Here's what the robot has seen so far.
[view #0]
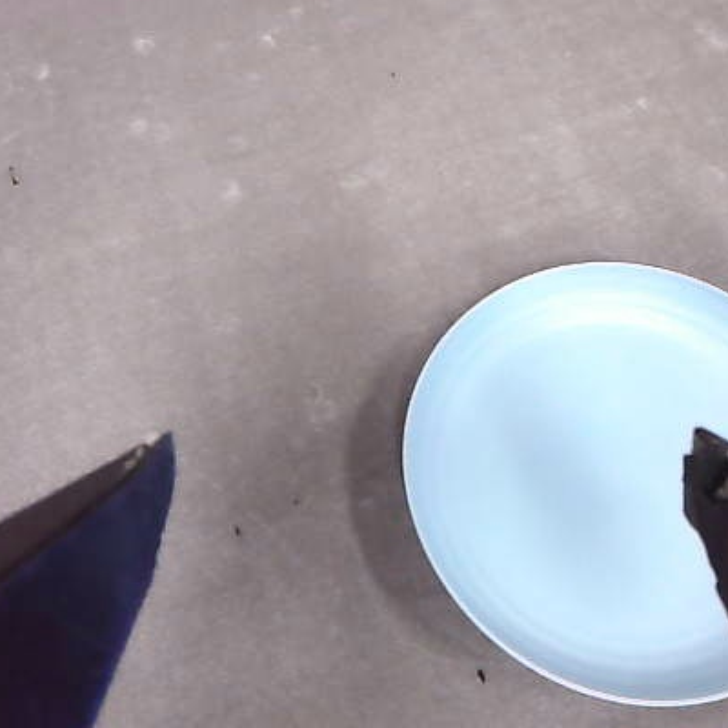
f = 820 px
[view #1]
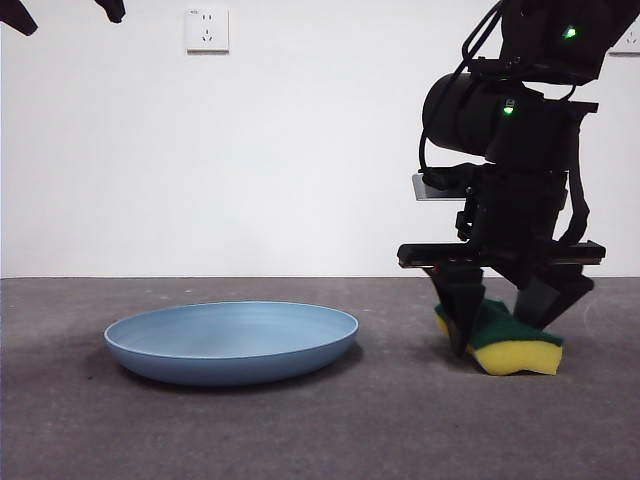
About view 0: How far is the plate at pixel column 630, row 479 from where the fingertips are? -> Close to 274 mm.
